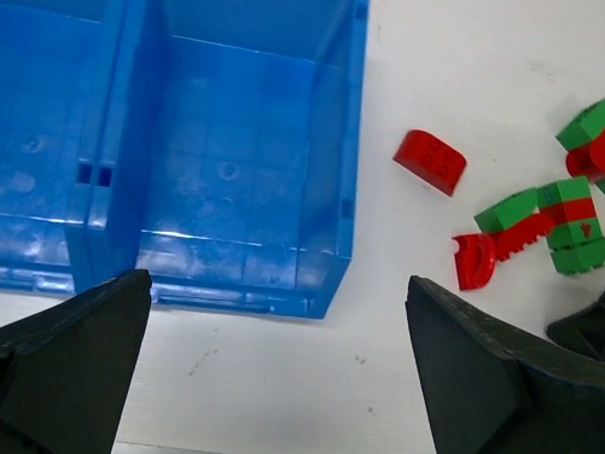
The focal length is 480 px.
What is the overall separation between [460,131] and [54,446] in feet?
1.391

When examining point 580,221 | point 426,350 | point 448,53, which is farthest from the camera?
point 448,53

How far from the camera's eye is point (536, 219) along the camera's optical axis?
0.407 m

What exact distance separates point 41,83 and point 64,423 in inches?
13.77

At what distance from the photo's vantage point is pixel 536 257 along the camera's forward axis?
436mm

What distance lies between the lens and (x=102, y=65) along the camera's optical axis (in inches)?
10.68

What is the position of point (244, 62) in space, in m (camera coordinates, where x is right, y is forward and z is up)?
(-0.050, 0.406, 0.141)

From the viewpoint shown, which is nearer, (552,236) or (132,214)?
(132,214)

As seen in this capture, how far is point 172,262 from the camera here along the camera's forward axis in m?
0.366

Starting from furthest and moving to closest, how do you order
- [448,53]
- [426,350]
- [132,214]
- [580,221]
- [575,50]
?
[575,50] → [448,53] → [580,221] → [132,214] → [426,350]

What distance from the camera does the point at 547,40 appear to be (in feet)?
1.585

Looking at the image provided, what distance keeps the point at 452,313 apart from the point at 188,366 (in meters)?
0.291

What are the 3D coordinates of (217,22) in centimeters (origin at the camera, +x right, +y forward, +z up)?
(-6.7, 37.6, 16.3)

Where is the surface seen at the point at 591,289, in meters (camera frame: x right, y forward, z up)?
(0.269, 0.442, -0.058)

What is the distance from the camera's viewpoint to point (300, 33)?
1.253 feet

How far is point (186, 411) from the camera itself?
1.156 ft

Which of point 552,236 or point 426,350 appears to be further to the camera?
point 552,236

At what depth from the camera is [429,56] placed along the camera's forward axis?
451 mm

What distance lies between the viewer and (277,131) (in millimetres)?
403

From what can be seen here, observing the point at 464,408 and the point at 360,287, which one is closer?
the point at 464,408

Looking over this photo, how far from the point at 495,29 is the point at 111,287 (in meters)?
0.474

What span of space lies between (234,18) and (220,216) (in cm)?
15.5

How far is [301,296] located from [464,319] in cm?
23.2
